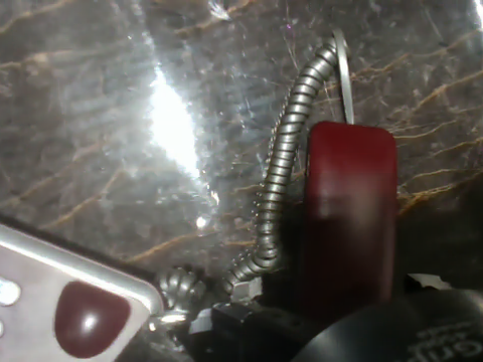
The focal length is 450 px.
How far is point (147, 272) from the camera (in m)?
0.26
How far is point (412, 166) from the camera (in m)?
0.27
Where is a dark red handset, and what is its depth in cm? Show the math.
Pixel: (350, 187)
Edges: (306, 220), (394, 226)
Apparent span = √((394 - 306)² + (226 - 220)²) = 88 px
Actual span ≈ 4.7 cm
Distance = focal length × actual span / apparent span = 450 × 4.7 / 88 = 24.0 cm
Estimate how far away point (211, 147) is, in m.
0.26
